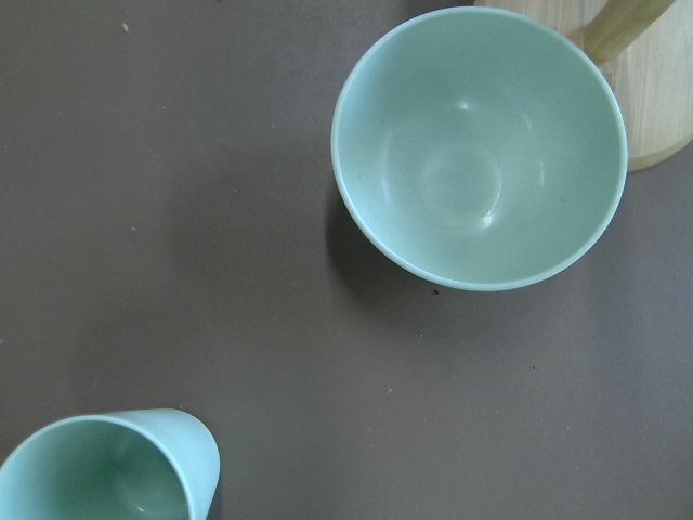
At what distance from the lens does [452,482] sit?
10.29 inches

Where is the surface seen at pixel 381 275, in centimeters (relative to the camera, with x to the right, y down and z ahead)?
(1.9, 1.0, 27.6)

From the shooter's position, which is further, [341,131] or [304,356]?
[304,356]

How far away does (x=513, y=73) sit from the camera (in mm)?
255

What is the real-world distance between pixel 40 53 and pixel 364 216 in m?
0.218

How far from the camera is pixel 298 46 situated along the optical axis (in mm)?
293

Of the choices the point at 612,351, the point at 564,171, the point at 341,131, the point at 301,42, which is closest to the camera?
the point at 341,131

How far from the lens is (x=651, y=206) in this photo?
28.4 centimetres

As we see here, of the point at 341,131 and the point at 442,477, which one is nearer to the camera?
the point at 341,131

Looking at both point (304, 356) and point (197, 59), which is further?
point (197, 59)

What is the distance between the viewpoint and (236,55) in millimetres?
291

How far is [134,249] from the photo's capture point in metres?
0.275

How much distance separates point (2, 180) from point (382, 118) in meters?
0.213

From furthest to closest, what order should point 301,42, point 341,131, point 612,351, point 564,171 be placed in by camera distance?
point 301,42 → point 612,351 → point 564,171 → point 341,131

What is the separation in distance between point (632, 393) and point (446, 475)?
110 mm

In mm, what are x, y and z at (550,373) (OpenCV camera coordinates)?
(109, 62, 270)

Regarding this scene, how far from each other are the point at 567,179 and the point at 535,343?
89 millimetres

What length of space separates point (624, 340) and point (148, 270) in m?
0.262

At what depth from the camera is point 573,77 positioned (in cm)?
23.9

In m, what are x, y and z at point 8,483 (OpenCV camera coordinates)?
(-0.126, 0.083, 0.184)

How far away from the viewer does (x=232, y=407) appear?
0.265m

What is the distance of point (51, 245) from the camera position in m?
0.274

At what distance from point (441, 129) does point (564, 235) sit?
89 millimetres
